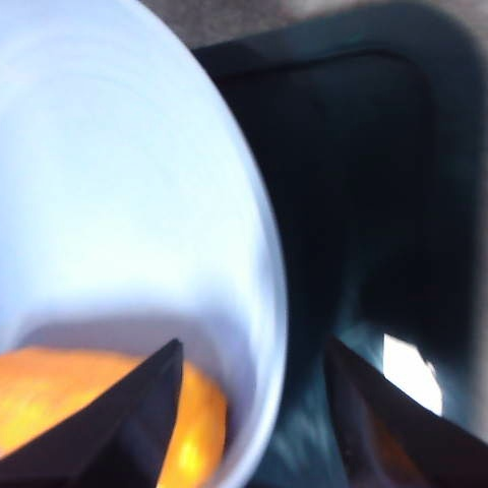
(1) Looking at the image, is the black tray at (376,182) situated on the gripper's left or right?
(a) left
(b) right
Solution: (b)
(2) how far left right up down to get on the plate at (268,305)
Solution: right 0.4 centimeters and up 0.2 centimeters
(3) Along the line the hand is pointing, how far ahead of the fingertips does the plate at (268,305) lie?
Solution: 2.2 centimeters
(4) how much further forward from the jaw tips to the black tray at (376,182)
(a) 2.2 centimeters
(b) 1.2 centimeters
Solution: (a)
(5) Does pointing the jaws straight at the black tray at (376,182) require an upward or a downward shift in the gripper camera image?
(a) down
(b) up
Solution: (b)
